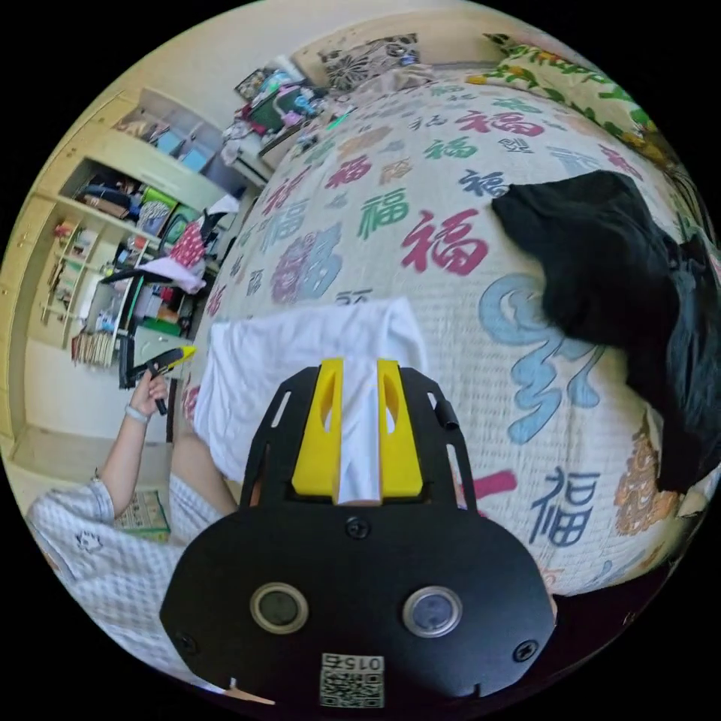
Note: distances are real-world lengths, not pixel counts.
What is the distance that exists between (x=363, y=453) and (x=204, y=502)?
413 millimetres

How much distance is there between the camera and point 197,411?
1.480 ft

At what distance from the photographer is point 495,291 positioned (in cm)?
18.6

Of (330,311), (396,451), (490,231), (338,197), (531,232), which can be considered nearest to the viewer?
(396,451)

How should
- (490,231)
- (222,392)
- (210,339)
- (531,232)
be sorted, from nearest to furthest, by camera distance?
(531,232) → (490,231) → (222,392) → (210,339)

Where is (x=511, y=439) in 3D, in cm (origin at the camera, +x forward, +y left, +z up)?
(15.8, -13.9, -6.9)

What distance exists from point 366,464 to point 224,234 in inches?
98.87

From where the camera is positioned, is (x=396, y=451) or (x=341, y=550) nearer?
(x=341, y=550)

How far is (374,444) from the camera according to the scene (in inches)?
8.50

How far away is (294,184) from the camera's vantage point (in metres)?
0.506

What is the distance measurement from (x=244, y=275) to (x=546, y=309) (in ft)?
1.983

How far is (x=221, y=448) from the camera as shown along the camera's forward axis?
39.4 cm

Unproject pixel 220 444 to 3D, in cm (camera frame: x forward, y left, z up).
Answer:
(39.6, 32.0, -18.1)

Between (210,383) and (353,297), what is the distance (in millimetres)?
435

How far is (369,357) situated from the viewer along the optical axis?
25.2 centimetres

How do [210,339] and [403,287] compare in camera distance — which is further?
[210,339]

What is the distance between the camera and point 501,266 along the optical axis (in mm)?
186

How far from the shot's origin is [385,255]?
10.44 inches

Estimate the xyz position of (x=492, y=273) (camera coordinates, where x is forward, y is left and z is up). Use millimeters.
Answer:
(190, -142, 99)

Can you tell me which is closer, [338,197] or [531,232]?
[531,232]

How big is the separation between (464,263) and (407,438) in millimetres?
219

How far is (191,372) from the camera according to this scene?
0.525 m

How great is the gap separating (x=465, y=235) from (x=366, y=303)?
15.3cm
